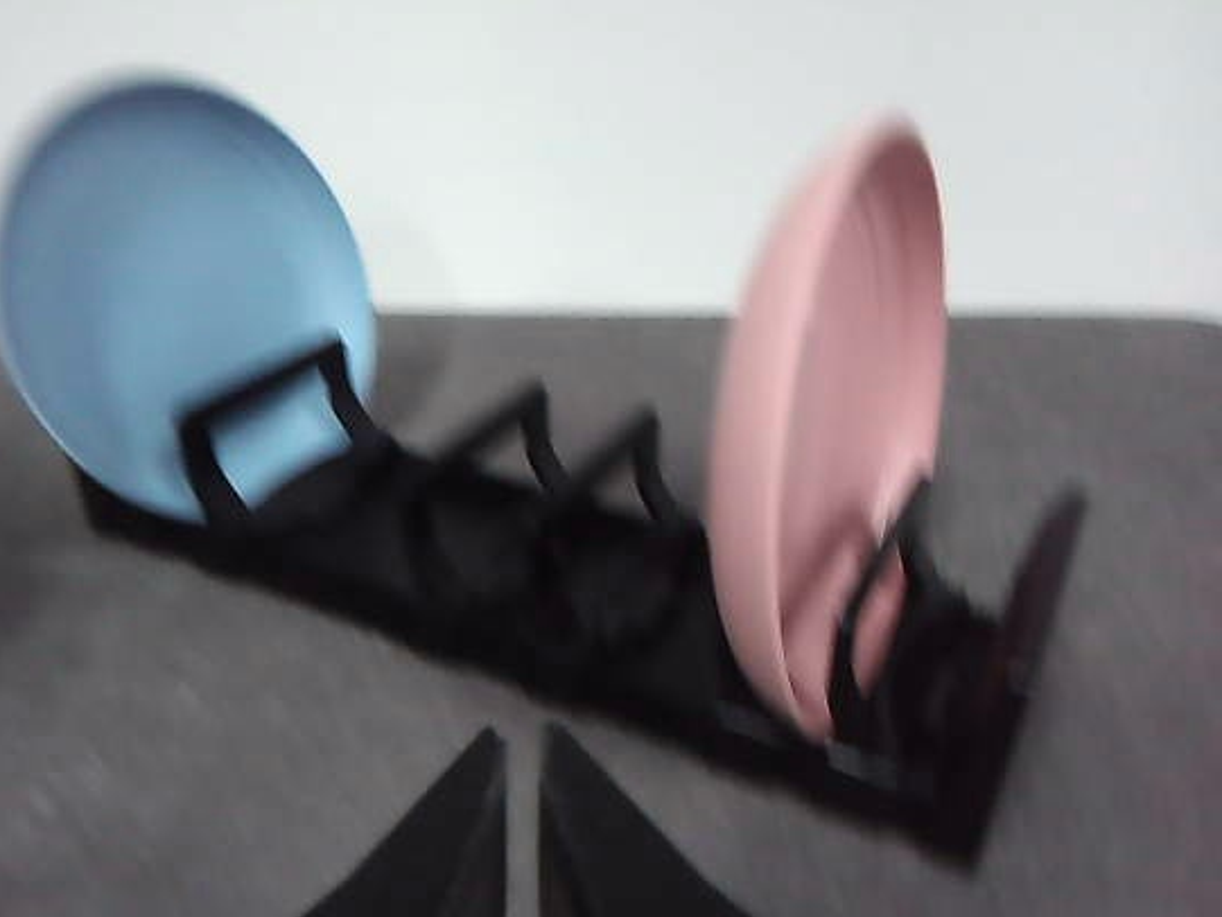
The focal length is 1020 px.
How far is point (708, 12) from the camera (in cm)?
62.6
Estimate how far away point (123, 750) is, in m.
0.362
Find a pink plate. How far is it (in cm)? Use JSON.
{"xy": [832, 373], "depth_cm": 36.9}
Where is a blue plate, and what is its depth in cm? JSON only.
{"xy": [175, 254], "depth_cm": 47.0}
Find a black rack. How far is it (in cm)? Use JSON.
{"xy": [540, 586], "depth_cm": 36.9}
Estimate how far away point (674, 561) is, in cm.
42.6
